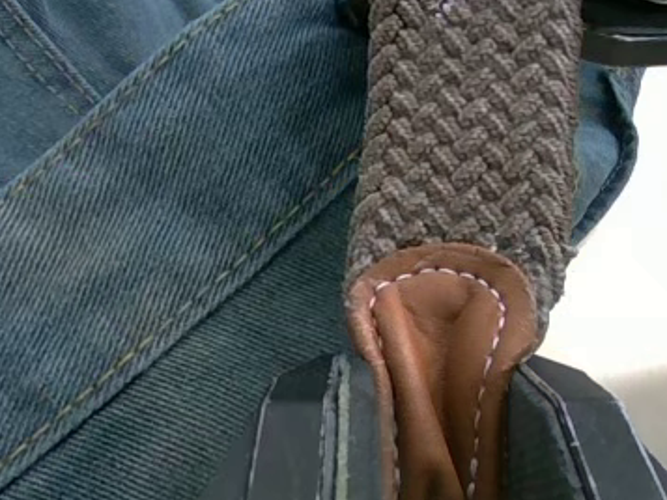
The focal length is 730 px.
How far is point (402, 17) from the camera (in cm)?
11.4
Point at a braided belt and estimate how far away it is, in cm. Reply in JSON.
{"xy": [460, 226], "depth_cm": 10.0}
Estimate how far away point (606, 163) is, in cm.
25.9
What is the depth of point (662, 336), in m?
0.256
